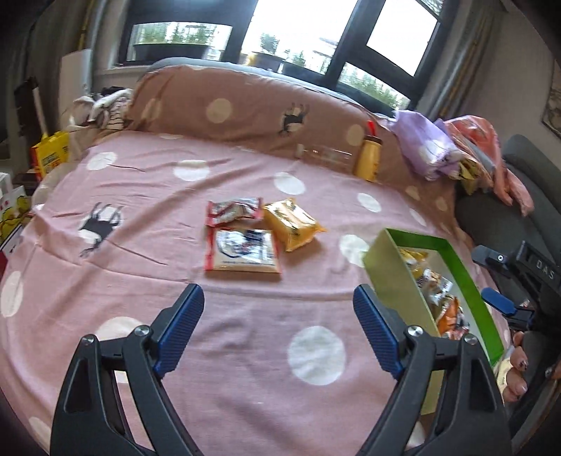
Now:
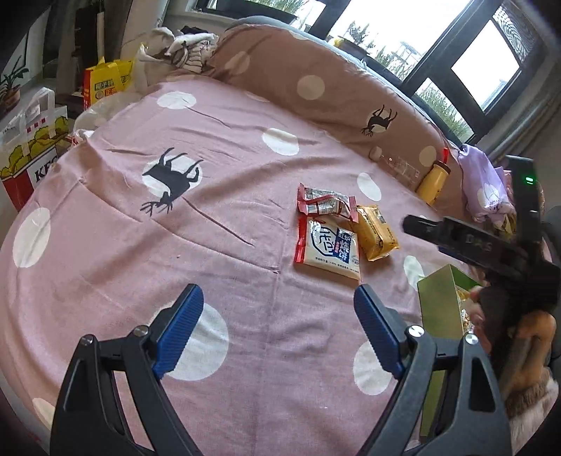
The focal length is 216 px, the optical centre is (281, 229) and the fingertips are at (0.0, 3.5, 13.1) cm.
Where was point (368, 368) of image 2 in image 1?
[309, 358]
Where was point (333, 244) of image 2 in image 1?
[241, 245]
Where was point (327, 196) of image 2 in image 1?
[231, 204]
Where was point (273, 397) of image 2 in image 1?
[200, 395]
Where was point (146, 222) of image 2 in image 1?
[83, 265]
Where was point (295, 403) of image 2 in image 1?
[225, 400]
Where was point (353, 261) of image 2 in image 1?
[268, 256]
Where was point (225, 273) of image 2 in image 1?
[144, 291]
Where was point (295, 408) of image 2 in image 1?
[226, 405]
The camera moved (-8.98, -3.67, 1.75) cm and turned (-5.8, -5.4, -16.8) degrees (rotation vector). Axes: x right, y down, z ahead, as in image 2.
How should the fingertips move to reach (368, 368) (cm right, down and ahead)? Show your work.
Same point in image 1: (309, 358)
Lens distortion: too large to triangulate
Estimated depth: about 19.6 cm
Right of the camera: about 10.1 cm
Down from the camera: about 16.0 cm
From the fingertips = (right, down, depth) - fingertips = (10.1, 16.0, 19.6) - (0.0, 3.5, 13.1) = (10.1, 12.5, 6.5) cm
Between the fingers? no
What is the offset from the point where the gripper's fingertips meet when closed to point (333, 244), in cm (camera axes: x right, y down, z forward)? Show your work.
Same point in image 1: (241, 245)
Lens distortion: small
Corrected for the turn = (241, 245) rotated by (5.8, 5.4, 16.8) degrees = (262, 214)
Parallax in x = 262 - 333 = -71 px
Pixels from centre = 262 - 281 = -19 px
Depth = (focal length * move right - pixels from centre * move ahead) / parallax = (216 * (-8.98) - (-19) * 1.75) / (-71) = (-1939.68 - (-33.25)) / (-71) = -1906.43 / (-71) = 26.9 cm
Right of the camera: about 6.7 cm
Down from the camera: about 1.9 cm
From the fingertips = (right, down, depth) - fingertips = (6.7, 1.9, 26.9) - (0.0, 3.5, 13.1) = (6.7, -1.6, 13.8) cm
Between the fingers? no
